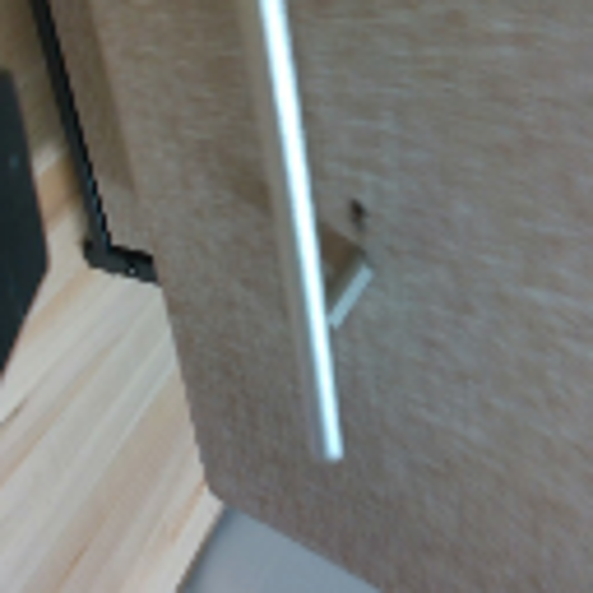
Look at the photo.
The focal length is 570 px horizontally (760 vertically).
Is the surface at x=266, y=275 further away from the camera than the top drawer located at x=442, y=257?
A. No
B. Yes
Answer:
B
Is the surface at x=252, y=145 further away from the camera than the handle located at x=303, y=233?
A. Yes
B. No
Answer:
A
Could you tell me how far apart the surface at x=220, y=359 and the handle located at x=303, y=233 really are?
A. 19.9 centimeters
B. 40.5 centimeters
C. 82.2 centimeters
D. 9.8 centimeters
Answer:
D
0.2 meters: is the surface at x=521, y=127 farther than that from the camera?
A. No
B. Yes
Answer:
A
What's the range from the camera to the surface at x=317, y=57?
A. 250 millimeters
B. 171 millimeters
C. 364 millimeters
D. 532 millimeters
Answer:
B
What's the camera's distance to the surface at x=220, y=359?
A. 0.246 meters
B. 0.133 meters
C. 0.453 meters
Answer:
A
